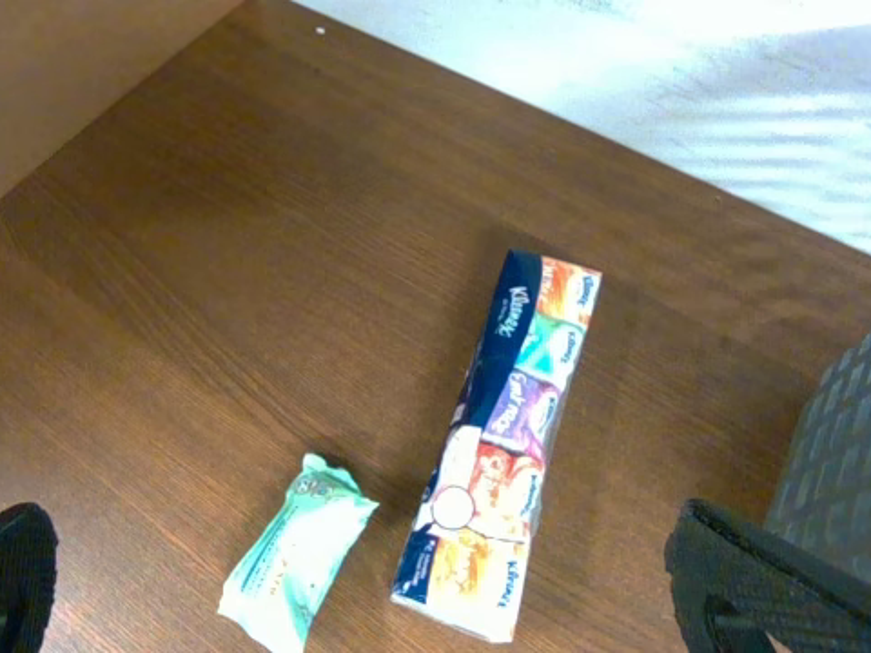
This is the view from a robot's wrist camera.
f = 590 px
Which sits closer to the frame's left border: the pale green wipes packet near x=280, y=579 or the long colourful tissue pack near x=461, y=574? The pale green wipes packet.
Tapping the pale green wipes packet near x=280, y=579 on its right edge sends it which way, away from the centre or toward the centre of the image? Away from the centre.
